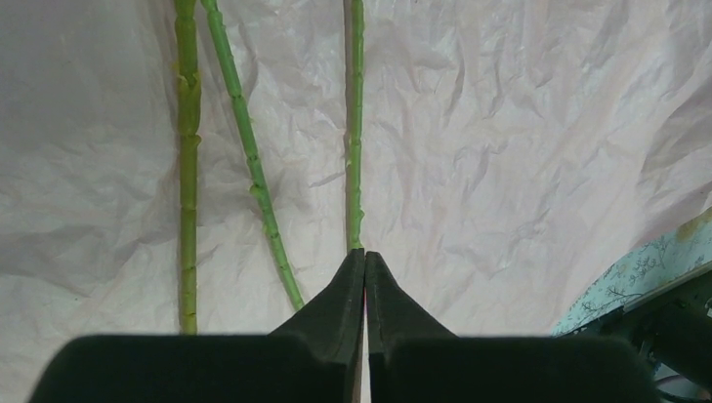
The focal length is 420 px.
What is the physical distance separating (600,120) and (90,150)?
0.231 m

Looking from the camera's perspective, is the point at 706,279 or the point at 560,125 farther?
the point at 706,279

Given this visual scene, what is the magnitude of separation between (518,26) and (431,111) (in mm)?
54

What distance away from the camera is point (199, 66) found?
0.140 meters

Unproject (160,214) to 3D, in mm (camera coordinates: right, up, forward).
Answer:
(-71, -5, 154)

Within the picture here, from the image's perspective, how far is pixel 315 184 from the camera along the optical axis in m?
0.179

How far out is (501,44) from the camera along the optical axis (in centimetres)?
18.5

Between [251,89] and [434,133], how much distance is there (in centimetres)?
8.5

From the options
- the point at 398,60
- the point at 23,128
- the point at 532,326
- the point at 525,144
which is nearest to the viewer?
the point at 23,128

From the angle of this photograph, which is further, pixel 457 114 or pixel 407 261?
pixel 407 261

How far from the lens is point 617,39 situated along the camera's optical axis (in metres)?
0.197

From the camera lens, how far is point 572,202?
0.799ft

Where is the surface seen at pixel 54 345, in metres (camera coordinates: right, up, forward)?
(-0.110, -0.053, 0.156)

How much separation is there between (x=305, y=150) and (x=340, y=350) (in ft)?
0.372

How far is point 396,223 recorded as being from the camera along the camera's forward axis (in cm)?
20.7

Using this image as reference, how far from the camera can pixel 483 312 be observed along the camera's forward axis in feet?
0.859

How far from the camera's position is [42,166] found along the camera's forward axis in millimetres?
135

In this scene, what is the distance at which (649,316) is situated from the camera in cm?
38.4

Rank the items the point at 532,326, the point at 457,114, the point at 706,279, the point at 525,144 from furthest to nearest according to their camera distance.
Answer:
the point at 706,279 → the point at 532,326 → the point at 525,144 → the point at 457,114

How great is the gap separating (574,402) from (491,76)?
0.598ft

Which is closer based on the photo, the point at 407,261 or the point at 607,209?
the point at 407,261

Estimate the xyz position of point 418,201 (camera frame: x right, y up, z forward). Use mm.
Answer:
(31, 0, 207)

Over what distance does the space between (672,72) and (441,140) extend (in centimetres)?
12.8
